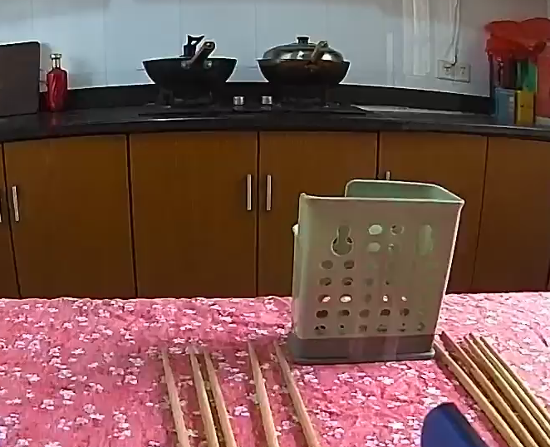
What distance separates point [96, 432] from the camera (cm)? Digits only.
31.3
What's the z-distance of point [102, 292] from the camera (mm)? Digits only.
1532
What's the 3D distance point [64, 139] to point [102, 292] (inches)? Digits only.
19.6
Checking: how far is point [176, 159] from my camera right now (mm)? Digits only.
1475
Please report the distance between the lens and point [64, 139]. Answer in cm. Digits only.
139.0
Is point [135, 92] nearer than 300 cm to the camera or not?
yes
